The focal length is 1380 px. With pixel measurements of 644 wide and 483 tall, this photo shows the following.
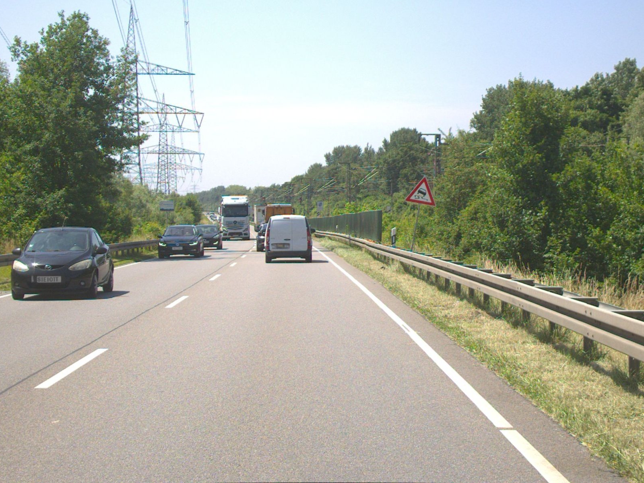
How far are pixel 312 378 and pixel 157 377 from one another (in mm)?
1468

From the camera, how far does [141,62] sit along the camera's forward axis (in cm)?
6095

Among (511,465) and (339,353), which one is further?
(339,353)

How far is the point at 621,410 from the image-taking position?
34.4ft

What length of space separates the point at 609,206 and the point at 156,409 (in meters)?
30.4

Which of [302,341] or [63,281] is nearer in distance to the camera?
[302,341]

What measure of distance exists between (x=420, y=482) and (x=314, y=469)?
645mm

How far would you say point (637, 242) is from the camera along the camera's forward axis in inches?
1565

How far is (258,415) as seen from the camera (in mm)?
10605

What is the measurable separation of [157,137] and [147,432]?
53.0 m

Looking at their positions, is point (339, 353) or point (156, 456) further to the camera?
point (339, 353)

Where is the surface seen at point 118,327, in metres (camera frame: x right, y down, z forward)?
(-2.83, 1.19, 19.22)

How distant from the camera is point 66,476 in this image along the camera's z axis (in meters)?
8.08

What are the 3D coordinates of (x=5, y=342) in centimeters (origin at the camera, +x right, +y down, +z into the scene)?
(-393, 125, 1710)

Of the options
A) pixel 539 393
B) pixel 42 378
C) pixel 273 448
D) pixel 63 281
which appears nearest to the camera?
pixel 273 448

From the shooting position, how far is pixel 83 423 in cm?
1010

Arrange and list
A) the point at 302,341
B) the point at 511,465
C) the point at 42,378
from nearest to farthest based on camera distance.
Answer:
the point at 511,465 → the point at 42,378 → the point at 302,341

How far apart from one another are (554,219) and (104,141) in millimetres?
27570

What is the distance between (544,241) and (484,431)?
1135 inches

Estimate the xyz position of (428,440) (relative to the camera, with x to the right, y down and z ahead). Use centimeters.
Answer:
(73, 135, 942)

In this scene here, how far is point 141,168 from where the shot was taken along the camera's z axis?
61.4 metres

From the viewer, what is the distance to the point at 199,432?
31.9 ft

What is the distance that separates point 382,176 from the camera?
37.0 metres
